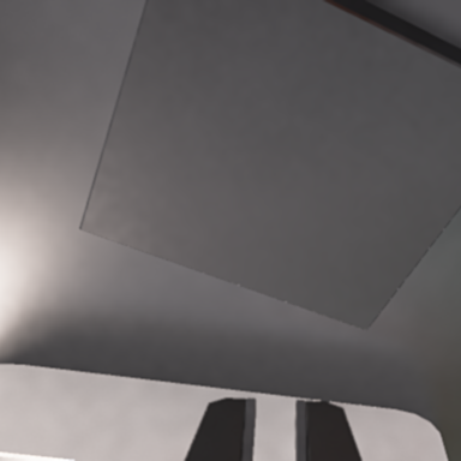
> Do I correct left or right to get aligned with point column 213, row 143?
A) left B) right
A
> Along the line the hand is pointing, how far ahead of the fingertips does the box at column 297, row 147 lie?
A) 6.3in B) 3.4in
B
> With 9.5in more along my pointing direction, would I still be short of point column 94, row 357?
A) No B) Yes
A
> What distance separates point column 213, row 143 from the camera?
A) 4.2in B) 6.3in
B
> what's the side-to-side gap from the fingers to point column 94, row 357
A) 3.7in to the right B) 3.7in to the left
B
